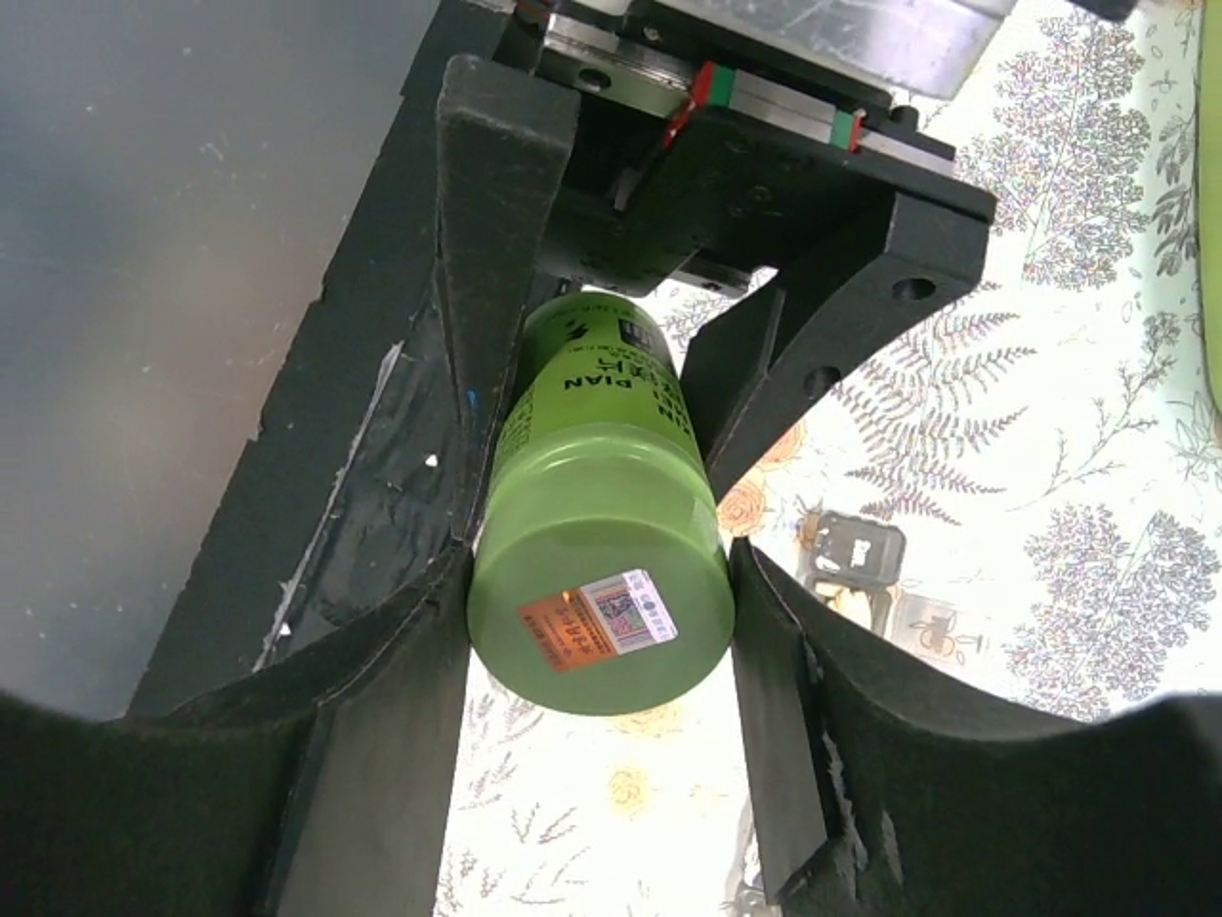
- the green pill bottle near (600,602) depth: 5.2 inches
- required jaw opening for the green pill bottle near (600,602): 1.7 inches
